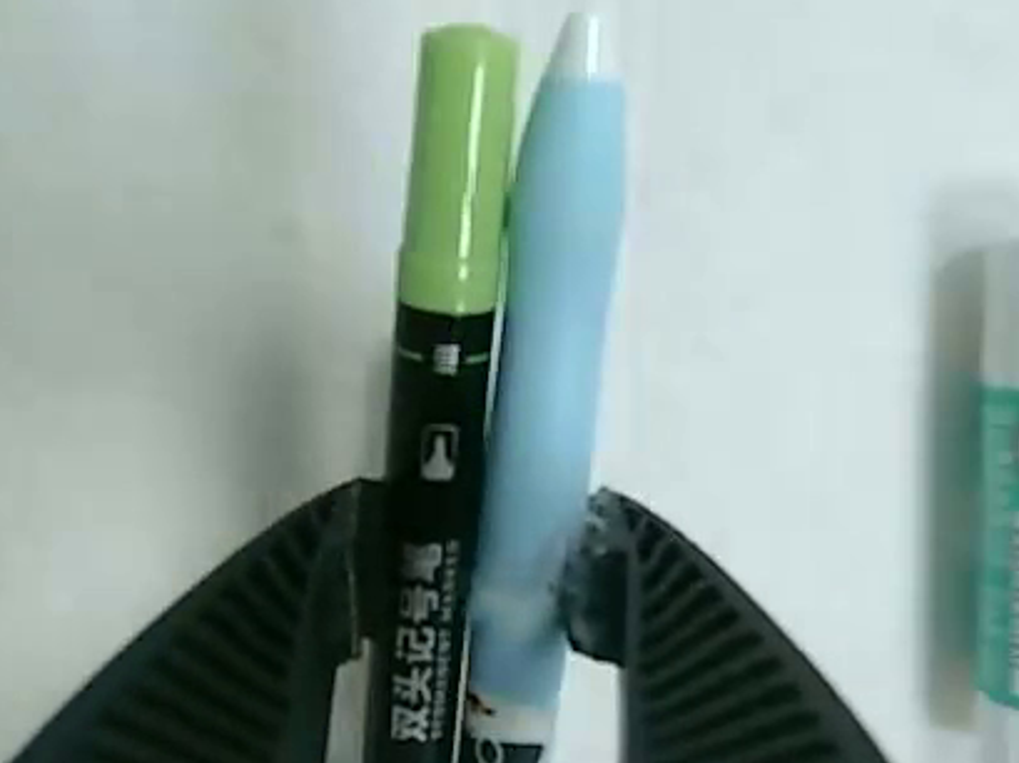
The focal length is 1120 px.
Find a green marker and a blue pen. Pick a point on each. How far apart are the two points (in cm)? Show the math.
Green marker: pixel (449, 270), depth ~ 12.7 cm
Blue pen: pixel (566, 220), depth ~ 12.5 cm
Difference across the image ~ 1.4 cm
Depth difference = 12.7 - 12.5 = 0.2 cm
Distance = sqrt(difference across the image**2 + depth difference**2) = sqrt(1.4**2 + 0.2**2) = 1.4 cm
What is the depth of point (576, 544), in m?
0.132
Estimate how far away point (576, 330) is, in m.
0.127
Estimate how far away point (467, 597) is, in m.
0.135
